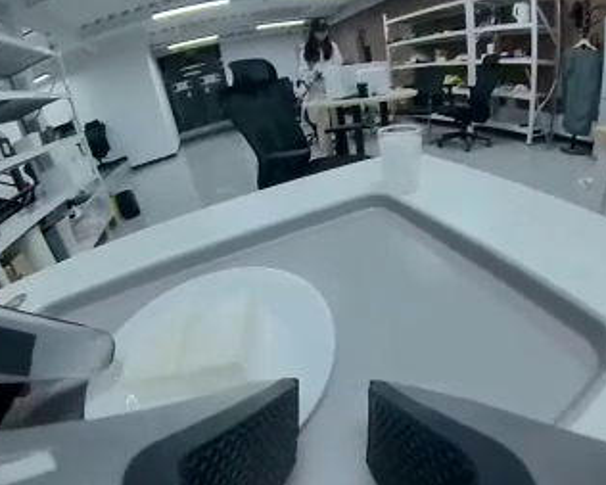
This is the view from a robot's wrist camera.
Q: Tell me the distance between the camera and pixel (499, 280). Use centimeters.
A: 15.3 centimetres
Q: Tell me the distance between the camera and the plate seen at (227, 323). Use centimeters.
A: 15.8 centimetres
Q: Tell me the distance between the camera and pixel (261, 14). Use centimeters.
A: 469.0 centimetres
